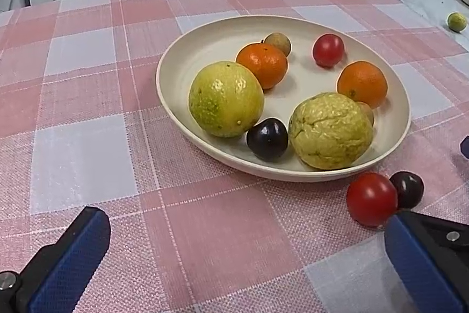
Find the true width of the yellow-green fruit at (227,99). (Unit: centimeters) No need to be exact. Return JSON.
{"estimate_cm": 5}
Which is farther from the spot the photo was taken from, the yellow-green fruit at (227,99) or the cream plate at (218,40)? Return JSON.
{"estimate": "cream plate"}
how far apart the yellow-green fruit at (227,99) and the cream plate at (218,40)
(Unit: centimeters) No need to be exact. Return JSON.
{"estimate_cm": 12}
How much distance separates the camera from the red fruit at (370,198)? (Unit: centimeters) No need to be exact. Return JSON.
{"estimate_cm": 17}
